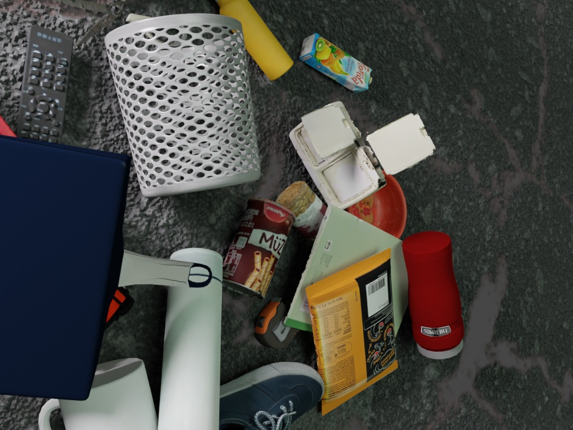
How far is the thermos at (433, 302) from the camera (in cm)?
90.1
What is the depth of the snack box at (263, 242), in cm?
73.7
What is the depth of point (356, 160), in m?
0.690
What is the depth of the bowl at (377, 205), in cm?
88.7
